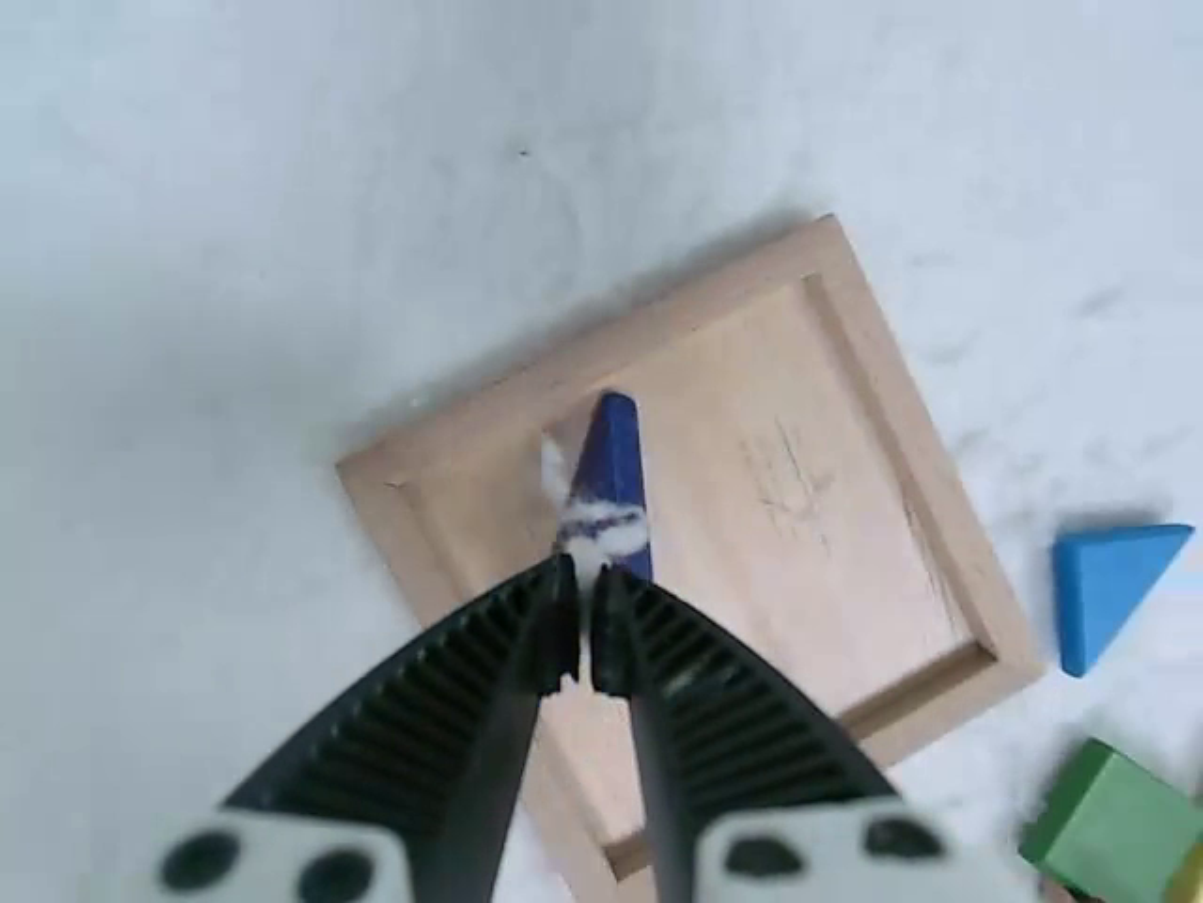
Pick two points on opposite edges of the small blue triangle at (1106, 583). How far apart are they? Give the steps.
Actual span ≈ 2.5 cm
Edge pixels: (1054, 543), (1138, 607)
Span in the image = √((1138 - 1054)² + (607 - 543)²) = 106 px
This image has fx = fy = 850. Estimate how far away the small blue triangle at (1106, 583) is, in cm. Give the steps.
Depth = focal length × actual span / span in the image = 850 × 2.5 / 106 = 20.0 cm
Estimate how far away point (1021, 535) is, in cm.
20.8
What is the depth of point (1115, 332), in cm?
20.8
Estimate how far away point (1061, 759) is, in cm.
21.4
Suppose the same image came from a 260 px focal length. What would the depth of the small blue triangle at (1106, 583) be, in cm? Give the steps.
Depth = focal length × actual span / span in the image = 260 × 2.5 / 106 = 6.1 cm
